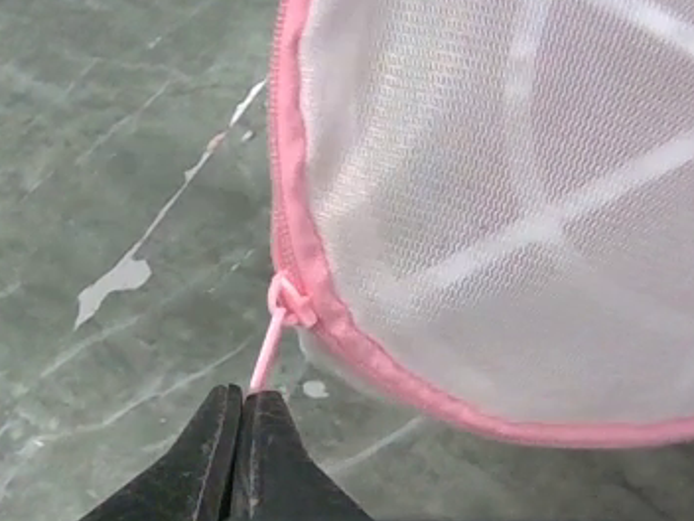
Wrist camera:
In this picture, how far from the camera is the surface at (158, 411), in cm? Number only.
27.8

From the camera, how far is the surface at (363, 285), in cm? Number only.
15.4

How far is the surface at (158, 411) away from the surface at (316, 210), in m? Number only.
0.149

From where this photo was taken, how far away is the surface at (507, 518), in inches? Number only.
9.8

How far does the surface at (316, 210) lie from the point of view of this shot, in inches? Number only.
6.0

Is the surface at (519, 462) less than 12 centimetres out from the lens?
no

